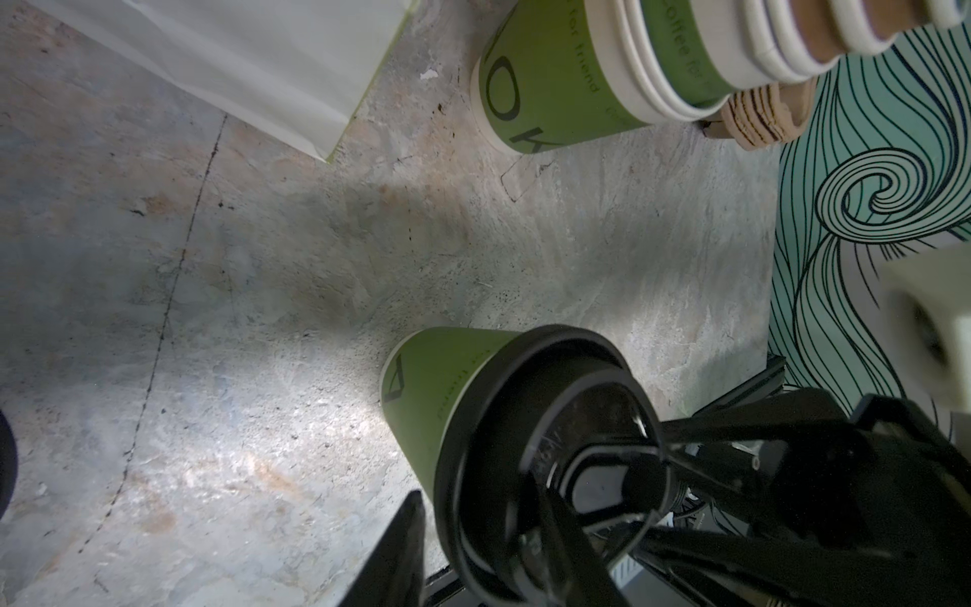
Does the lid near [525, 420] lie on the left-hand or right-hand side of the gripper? right
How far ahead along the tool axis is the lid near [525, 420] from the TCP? around 1.0 centimeters
